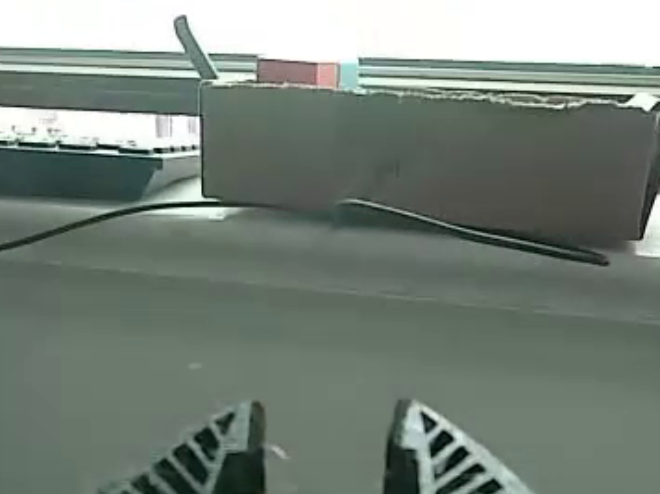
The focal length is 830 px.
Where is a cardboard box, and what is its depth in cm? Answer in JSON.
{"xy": [566, 169], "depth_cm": 30.7}
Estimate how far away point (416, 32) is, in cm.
69.6
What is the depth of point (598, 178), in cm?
30.5
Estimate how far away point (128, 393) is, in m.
0.406
